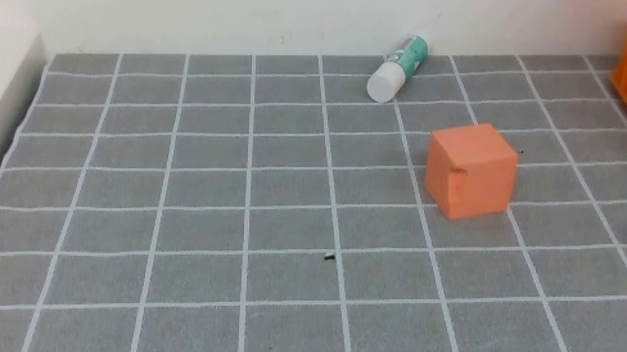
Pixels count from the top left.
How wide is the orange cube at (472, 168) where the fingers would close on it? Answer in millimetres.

roughly 49 millimetres

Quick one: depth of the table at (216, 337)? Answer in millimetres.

roughly 361 millimetres

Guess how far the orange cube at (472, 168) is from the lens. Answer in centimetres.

roughly 41.0 centimetres

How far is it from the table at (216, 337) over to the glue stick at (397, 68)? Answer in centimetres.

roughly 26.0 centimetres

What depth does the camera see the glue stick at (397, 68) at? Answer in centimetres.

roughly 52.9 centimetres

